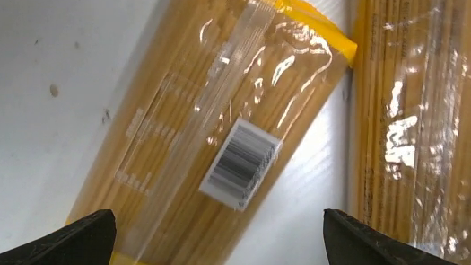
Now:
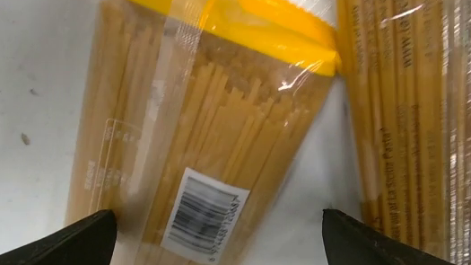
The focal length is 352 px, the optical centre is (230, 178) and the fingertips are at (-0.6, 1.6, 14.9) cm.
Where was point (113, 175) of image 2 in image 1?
[154, 127]
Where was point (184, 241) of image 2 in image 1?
[221, 184]
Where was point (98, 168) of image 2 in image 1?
[143, 117]
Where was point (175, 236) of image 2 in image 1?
[214, 180]
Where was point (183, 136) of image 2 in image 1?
[242, 90]
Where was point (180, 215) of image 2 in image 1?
[223, 159]
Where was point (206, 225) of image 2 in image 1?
[244, 169]
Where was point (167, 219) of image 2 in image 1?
[210, 163]
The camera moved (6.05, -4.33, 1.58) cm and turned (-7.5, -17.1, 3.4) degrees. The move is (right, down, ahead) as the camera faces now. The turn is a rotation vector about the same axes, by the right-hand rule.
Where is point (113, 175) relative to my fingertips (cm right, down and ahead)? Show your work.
Match in image 1: (154, 127)
Lens distortion: small
Without the rotation = (154, 127) rotated by (7.5, 17.1, -3.4) degrees = (255, 82)
Disparity in x = 255 - 113 = 142 px
Pixels from centre = 255 - 230 = 25 px
Depth = (focal length × move right - pixels from centre × move ahead) / disparity = (352 × 6.05 - 25 × 1.58) / 142 = (2129.6 - 39.5) / 142 = 2090.1 / 142 = 14.7 cm
Right of the camera = (x - centre x) × depth / focal length = (113 - 230) × 14.7 / 352 = -4.9 cm
Down from the camera = (y - centre y) × depth / focal length = (175 - 178) × 14.7 / 352 = -0.1 cm
From the fingertips = (right, down, depth) - fingertips = (-4.9, -0.1, 14.7) - (-0.6, 1.6, 14.9) = (-4.3, -1.7, -0.2) cm
Is that point where the fingertips would close? maybe
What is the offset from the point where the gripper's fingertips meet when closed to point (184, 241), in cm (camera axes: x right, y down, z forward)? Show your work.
Match in image 1: (221, 184)
Lens distortion: small
Without the rotation = (221, 184) rotated by (7.5, 17.1, -3.4) degrees = (328, 134)
Disparity in x = 328 - 184 = 144 px
Pixels from centre = 328 - 230 = 98 px
Depth = (focal length × move right - pixels from centre × move ahead) / disparity = (352 × 6.05 - 98 × 1.58) / 144 = (2129.6 - 154.84) / 144 = 1974.76 / 144 = 13.7 cm
Right of the camera = (x - centre x) × depth / focal length = (184 - 230) × 13.7 / 352 = -1.8 cm
Down from the camera = (y - centre y) × depth / focal length = (241 - 178) × 13.7 / 352 = 2.5 cm
From the fingertips = (right, down, depth) - fingertips = (-1.8, 2.5, 13.7) - (-0.6, 1.6, 14.9) = (-1.2, 0.9, -1.2) cm
Is that point where the fingertips would close? yes
